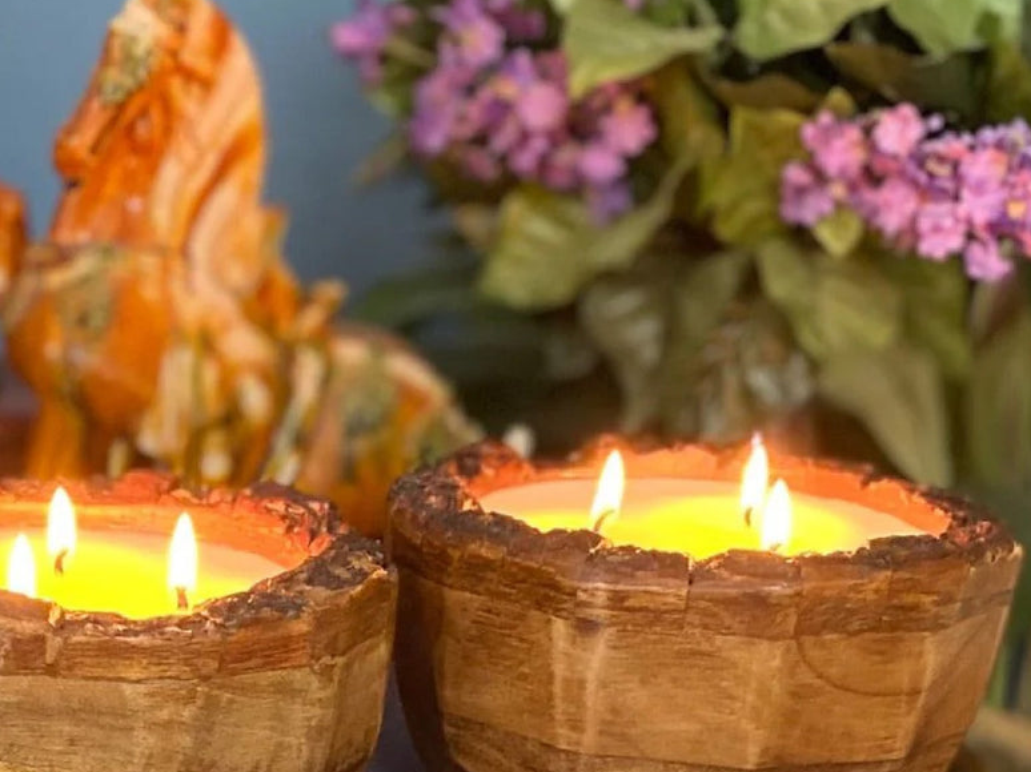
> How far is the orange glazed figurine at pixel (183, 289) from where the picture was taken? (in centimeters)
Roughly 114.6cm
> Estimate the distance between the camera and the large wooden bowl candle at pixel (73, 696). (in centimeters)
Roughly 75.2cm
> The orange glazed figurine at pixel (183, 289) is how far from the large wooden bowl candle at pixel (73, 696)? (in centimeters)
Roughly 41.6cm
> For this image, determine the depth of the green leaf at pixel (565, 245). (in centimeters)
Roughly 124.1cm
